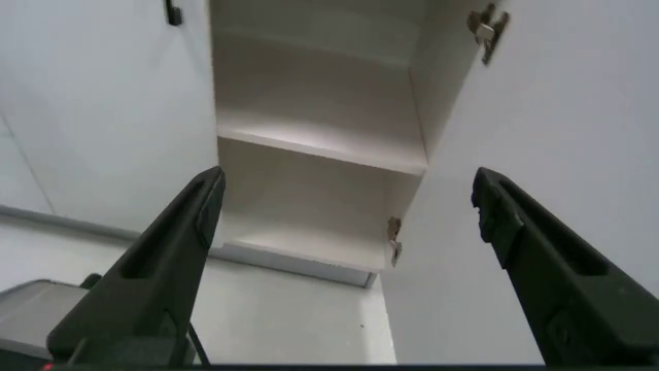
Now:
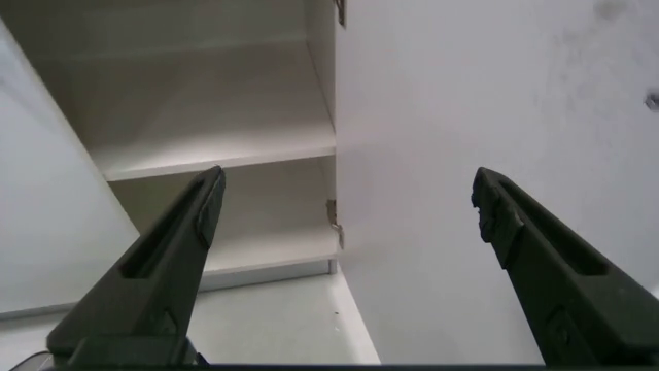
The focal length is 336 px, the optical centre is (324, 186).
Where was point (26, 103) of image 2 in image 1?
[192, 51]
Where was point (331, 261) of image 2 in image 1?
[371, 275]
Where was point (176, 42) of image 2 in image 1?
[294, 36]
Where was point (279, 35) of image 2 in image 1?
[386, 56]
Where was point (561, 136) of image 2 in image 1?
out of view
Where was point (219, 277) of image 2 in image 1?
[262, 254]
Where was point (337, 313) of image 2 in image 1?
[362, 327]
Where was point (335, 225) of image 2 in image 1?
[393, 241]
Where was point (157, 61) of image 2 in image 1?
[273, 47]
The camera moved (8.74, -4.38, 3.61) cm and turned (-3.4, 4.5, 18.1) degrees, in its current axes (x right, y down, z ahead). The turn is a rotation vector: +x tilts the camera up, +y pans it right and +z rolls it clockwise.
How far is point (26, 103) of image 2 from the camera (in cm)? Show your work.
In image 1: (192, 51)
Lens distortion: small
Without the rotation = (192, 51) rotated by (3.4, -4.5, -18.1) degrees = (116, 77)
Disparity in x = 116 - 26 = 90 px
Pixels from centre = 116 - 324 = -208 px
Depth = (focal length * move right - pixels from centre * move ahead) / disparity = (336 * 8.74 - (-208) * 3.61) / 90 = (2936.64 - (-750.88)) / 90 = 3687.52 / 90 = 41.0 cm
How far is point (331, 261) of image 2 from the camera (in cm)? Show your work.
In image 1: (371, 275)
Lens distortion: small
Without the rotation = (371, 275) rotated by (3.4, -4.5, -18.1) degrees = (366, 239)
Disparity in x = 366 - 331 = 35 px
Pixels from centre = 366 - 324 = 42 px
Depth = (focal length * move right - pixels from centre * move ahead) / disparity = (336 * 8.74 - 42 * 3.61) / 35 = (2936.64 - 151.62) / 35 = 2785.02 / 35 = 79.6 cm
